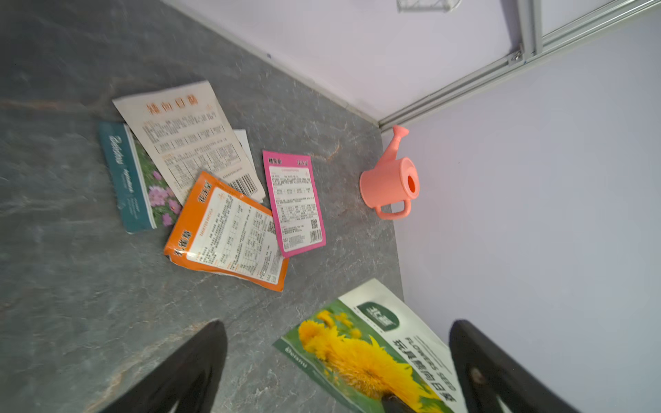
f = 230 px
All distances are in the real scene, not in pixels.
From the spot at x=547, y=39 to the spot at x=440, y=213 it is 42.6 centimetres.
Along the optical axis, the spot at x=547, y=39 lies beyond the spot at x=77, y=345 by 29.6 centimetres.
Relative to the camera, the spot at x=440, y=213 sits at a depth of 66.4 centimetres.
